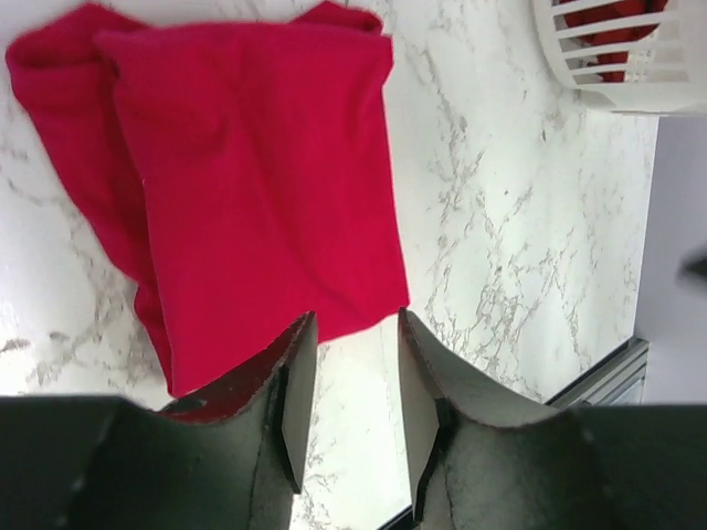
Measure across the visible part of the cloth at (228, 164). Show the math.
Real size ≈ 18.9 cm
Edge pixels: (87, 217), (382, 108)
Size in the image = √((382 - 87)² + (217 - 108)²) = 314 px
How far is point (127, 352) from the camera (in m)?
0.263
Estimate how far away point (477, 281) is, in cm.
44.5
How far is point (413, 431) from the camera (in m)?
0.101
